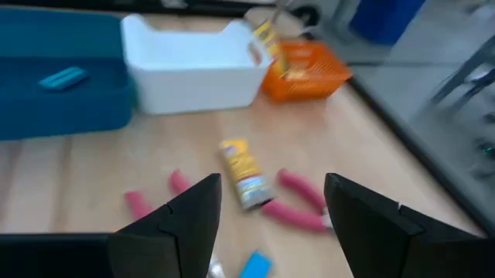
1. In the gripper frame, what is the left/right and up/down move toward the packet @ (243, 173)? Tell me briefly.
Go 0.7 inches to the left and 3.5 inches down.
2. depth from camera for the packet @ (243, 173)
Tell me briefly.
Somewhere near 11.9 inches.
